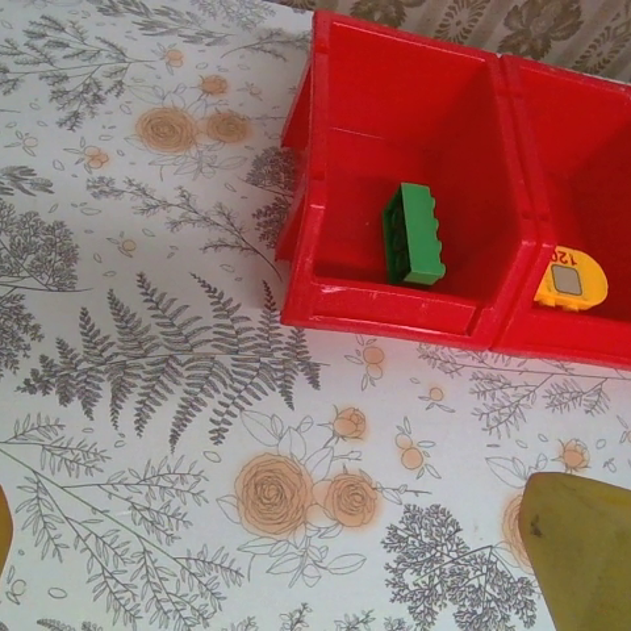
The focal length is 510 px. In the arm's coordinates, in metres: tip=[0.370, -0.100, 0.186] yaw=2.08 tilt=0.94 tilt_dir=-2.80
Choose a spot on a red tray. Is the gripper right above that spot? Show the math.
Red tray: pixel (381, 309)
Going straight down, the gripper lands at: (185, 549)
Offset right in the image ≈ 0.094 m
Offset up in the image ≈ 0.113 m
Image right, in the arm's axes = (cos(yaw), sin(yaw)) = (cos(2.08), sin(2.08)) = (-0.487, 0.873)
Image up, in the arm's axes = (-sin(yaw), cos(yaw)) = (-0.873, -0.487)
Move = offset right · image right + offset up · image up = 0.094 · (-0.487, 0.873) + 0.113 · (-0.873, -0.487) = (-0.144, 0.027) m
Target = tip + move = (0.370, -0.100) + (-0.144, 0.027) = (0.226, -0.073) m
Length of the move = √((-0.144)² + 0.027²) = 0.147 m
Lined up (within 0.02 m)? 0.147 ≥ 0.02, so no
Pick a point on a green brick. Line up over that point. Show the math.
Green brick: pixel (416, 234)
Going straight down, the gripper lands at: (185, 549)
Offset right in the image ≈ 0.124 m
Offset up in the image ≈ 0.166 m
Image right, in the arm's axes = (cos(yaw), sin(yaw)) = (cos(2.08), sin(2.08)) = (-0.487, 0.873)
Image up, in the arm's axes = (-sin(yaw), cos(yaw)) = (-0.873, -0.487)
Move = offset right · image right + offset up · image up = 0.124 · (-0.487, 0.873) + 0.166 · (-0.873, -0.487) = (-0.205, 0.027) m
Target = tip + move = (0.370, -0.100) + (-0.205, 0.027) = (0.165, -0.073) m
Length of the move = √((-0.205)² + 0.027²) = 0.207 m
Lined up already (within 0.02 m)? 0.207 ≥ 0.02, so no
